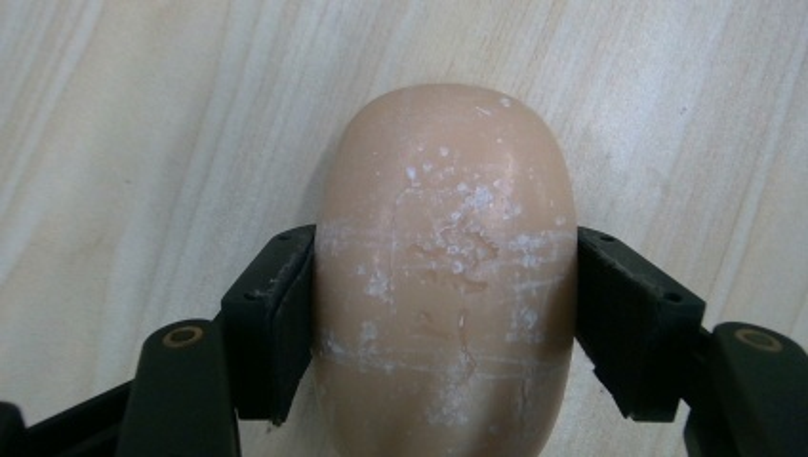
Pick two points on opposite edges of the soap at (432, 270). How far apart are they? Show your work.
Real size ≈ 5.1 cm
Endpoints: (315, 270), (574, 270)
Apparent size = 574 - 315 = 259 px
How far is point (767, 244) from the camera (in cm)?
11.1
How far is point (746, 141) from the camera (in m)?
0.110
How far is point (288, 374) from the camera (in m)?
0.073
